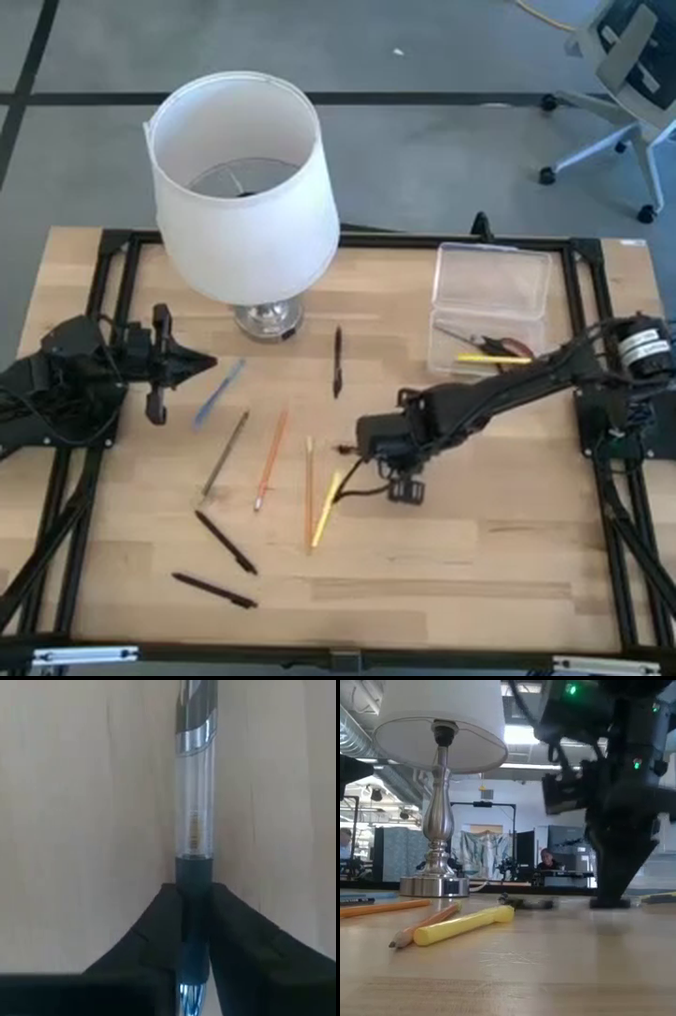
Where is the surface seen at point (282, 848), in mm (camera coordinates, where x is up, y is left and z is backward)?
(0, -35, -107)

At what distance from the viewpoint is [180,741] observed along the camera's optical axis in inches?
3.79

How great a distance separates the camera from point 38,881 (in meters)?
0.107

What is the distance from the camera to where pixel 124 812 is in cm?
10.4

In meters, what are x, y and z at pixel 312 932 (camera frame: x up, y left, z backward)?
(-0.027, -0.045, -0.112)

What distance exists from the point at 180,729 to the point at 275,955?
63 mm

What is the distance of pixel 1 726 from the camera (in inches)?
3.93

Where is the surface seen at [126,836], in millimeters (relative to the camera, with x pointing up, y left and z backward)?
(4, 13, -106)

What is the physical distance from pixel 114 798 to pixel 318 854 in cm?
6.4

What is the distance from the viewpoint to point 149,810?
0.105 meters

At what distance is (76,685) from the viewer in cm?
9.9

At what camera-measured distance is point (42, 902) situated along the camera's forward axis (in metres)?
0.109

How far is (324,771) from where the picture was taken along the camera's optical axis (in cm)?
10.4

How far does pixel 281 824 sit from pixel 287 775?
0.047 feet

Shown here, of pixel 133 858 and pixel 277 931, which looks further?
pixel 133 858

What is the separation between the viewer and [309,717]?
0.101 meters

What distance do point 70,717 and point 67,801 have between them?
25 mm

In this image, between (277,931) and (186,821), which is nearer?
(277,931)

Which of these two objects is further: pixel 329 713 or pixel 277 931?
pixel 329 713

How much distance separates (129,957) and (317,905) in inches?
2.84
